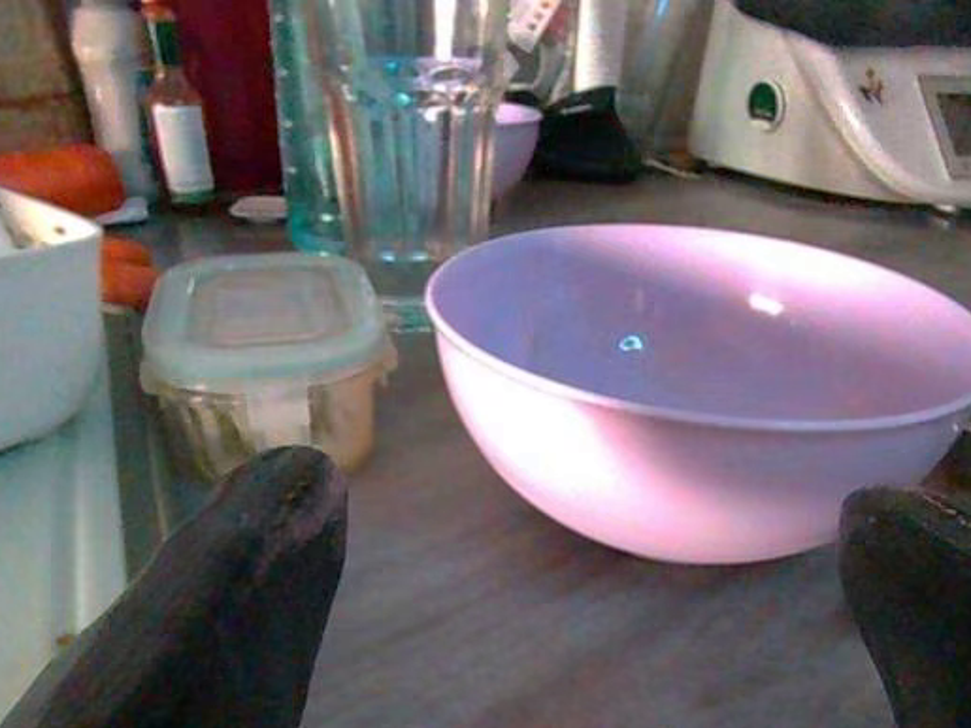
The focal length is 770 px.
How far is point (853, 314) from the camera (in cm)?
23.7
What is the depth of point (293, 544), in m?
0.078
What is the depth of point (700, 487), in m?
0.157
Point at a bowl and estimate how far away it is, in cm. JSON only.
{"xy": [687, 391], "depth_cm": 24.6}
